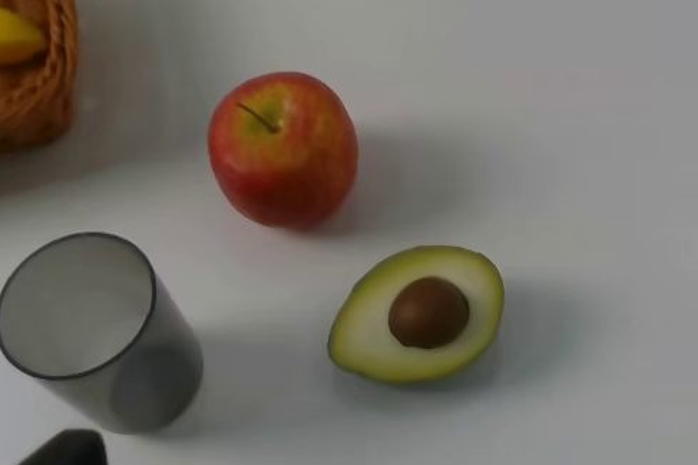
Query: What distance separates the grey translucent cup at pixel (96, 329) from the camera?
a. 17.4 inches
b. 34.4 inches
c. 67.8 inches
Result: a
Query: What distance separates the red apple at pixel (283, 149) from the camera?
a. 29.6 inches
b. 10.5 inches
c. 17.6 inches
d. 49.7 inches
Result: c
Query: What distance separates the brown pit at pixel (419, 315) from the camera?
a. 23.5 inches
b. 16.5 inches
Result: b
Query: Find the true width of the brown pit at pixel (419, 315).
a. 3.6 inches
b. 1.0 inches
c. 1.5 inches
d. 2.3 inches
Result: c
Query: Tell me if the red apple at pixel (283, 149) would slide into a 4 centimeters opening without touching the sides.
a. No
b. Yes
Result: a
